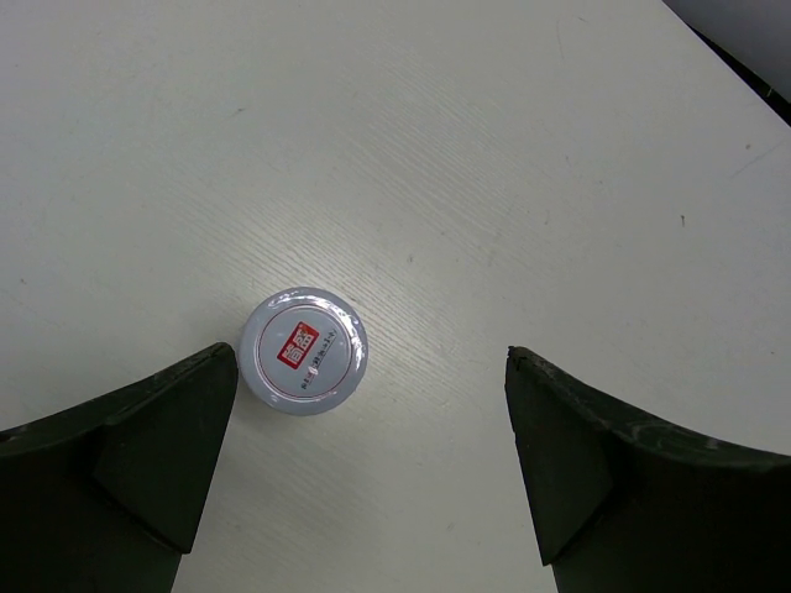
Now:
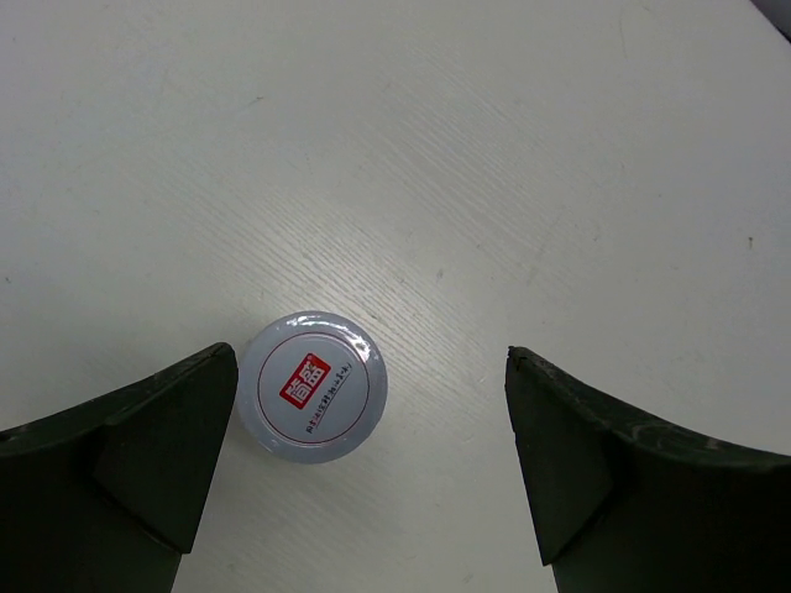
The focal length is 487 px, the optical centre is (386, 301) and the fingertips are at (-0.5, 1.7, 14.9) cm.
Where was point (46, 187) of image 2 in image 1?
[52, 196]
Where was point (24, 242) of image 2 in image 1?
[35, 247]
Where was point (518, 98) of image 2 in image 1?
[471, 101]
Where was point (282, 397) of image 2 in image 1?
[279, 359]
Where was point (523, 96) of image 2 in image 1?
[475, 99]
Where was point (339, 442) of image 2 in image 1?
[329, 396]
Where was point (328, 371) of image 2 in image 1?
[317, 336]
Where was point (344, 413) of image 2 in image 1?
[332, 371]
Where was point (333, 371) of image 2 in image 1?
[321, 336]
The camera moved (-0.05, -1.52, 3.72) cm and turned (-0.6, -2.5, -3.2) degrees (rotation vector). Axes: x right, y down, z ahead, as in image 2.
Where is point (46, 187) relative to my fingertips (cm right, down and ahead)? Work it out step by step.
Match in image 1: (52, 196)
Lens distortion: small
Corrected for the turn = (52, 196) rotated by (0.6, 2.5, 3.2) degrees = (88, 176)
Disparity in x = 88 - 46 = 42 px
Pixels from centre = 88 - 386 = -298 px
Depth = (focal length * move right - pixels from centre * move ahead) / disparity = (487 * (-0.05) - (-298) * 3.72) / 42 = (-24.35 - (-1108.56)) / 42 = 1084.21 / 42 = 25.8 cm
Right of the camera: about -18.3 cm
Down from the camera: about -6.2 cm
From the fingertips = (right, down, depth) - fingertips = (-18.3, -6.2, 25.8) - (-0.5, 1.7, 14.9) = (-17.8, -7.9, 10.9) cm
Between the fingers? no
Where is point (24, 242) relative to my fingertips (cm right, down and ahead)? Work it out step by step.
Match in image 1: (35, 247)
Lens distortion: small
Corrected for the turn = (35, 247) rotated by (0.6, 2.5, 3.2) degrees = (69, 225)
Disparity in x = 69 - 24 = 45 px
Pixels from centre = 69 - 386 = -317 px
Depth = (focal length * move right - pixels from centre * move ahead) / disparity = (487 * (-0.05) - (-317) * 3.72) / 45 = (-24.35 - (-1179.24)) / 45 = 1154.89 / 45 = 25.7 cm
Right of the camera: about -19.4 cm
Down from the camera: about -3.1 cm
From the fingertips = (right, down, depth) - fingertips = (-19.4, -3.1, 25.7) - (-0.5, 1.7, 14.9) = (-18.9, -4.8, 10.8) cm
Between the fingers? no
